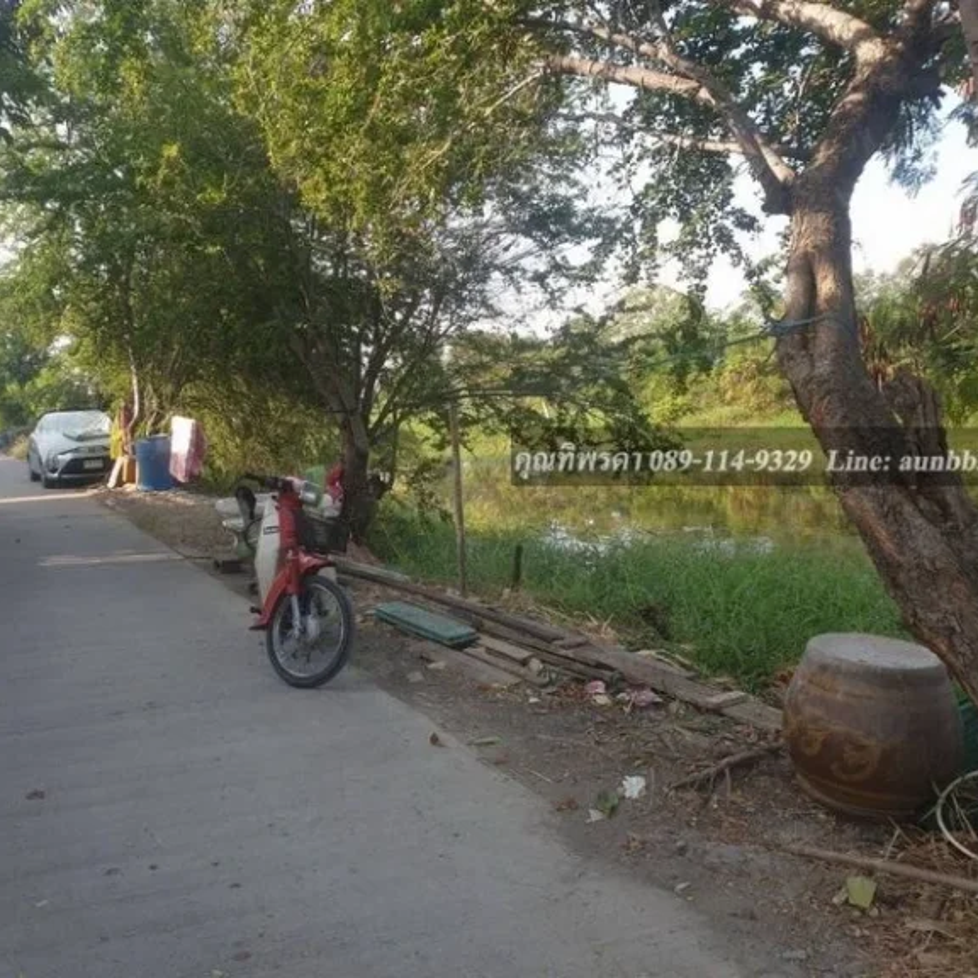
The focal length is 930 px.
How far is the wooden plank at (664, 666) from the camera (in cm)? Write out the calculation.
Edge pixels: (636, 652), (694, 674)
True span: about 34.6 cm
Apparent span = sqrt((694 - 636)^2 + (674 - 652)^2) = 62 px
Depth = focal length * true span / apparent span = 930 * 34.6 / 62 = 519.0 cm
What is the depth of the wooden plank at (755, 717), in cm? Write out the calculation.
Edge pixels: (725, 707), (781, 731)
True span: about 28.6 cm
Apparent span = sqrt((781 - 725)^2 + (731 - 707)^2) = 61 px
Depth = focal length * true span / apparent span = 930 * 28.6 / 61 = 436.0 cm
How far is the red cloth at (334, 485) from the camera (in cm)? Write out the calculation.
Edge pixels: (338, 461), (338, 503)
True span: about 25.9 cm
Apparent span = 503 - 461 = 42 px
Depth = focal length * true span / apparent span = 930 * 25.9 / 42 = 573.5 cm
